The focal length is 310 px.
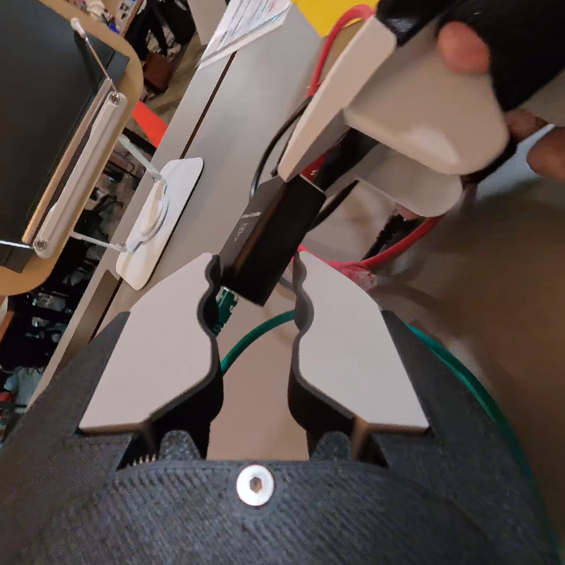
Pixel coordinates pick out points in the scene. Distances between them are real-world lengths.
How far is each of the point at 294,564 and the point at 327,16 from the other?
432 millimetres

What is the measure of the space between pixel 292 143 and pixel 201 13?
289.1cm

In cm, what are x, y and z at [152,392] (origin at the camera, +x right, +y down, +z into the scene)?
(-3.0, 2.5, 6.8)

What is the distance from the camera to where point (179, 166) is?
20.06 inches

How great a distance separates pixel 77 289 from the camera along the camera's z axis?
6.223ft

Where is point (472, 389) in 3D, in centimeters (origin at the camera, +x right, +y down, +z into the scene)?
(8.8, 5.0, 15.3)

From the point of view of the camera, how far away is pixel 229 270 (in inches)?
4.83

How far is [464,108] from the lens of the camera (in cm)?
9.8

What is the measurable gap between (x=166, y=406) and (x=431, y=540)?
5.1 centimetres

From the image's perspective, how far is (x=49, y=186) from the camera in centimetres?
32.9

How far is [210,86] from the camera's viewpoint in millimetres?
554

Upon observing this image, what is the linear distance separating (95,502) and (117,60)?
0.46 m

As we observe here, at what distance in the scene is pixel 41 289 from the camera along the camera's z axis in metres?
1.74

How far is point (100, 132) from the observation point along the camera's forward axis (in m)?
0.34

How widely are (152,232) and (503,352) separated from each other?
0.46 meters

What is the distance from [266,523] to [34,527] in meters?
0.04

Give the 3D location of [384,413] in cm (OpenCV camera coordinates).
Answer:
(2.1, 2.8, 6.7)

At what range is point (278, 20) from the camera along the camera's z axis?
1.497 ft
